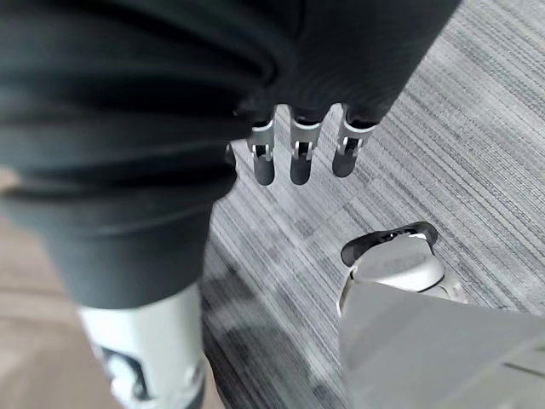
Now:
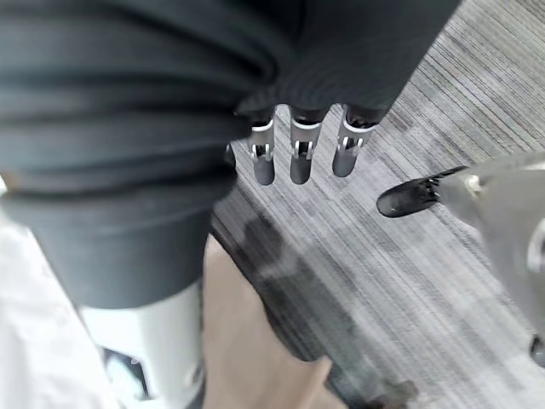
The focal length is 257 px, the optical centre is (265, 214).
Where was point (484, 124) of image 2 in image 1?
[444, 180]
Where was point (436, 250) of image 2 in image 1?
hidden
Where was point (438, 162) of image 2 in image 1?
[400, 215]
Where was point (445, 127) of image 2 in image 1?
[406, 181]
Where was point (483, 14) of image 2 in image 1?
[442, 73]
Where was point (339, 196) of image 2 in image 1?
[304, 244]
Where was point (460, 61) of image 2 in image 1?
[419, 118]
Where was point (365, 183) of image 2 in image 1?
[330, 233]
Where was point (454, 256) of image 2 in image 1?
hidden
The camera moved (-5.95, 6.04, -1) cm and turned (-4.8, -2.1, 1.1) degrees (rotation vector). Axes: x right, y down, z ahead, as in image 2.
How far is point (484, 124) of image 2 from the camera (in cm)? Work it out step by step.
Same point in image 1: (444, 180)
Lens distortion: small
Corrected for the turn = (444, 180) rotated by (4.8, 2.1, -1.1) degrees = (460, 153)
Parallax in y = 153 - 124 = 29 px
Pixels from centre = 153 - 214 = -61 px
Depth = (focal length * move down - pixels from centre * move ahead) / parallax = (257 * 6.04 - (-61) * (-1)) / 29 = (1552.28 - 61) / 29 = 1491.28 / 29 = 51.4 cm
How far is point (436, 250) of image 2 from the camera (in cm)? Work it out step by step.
Same point in image 1: hidden, so can't triangulate
Estimated depth: about 55.7 cm
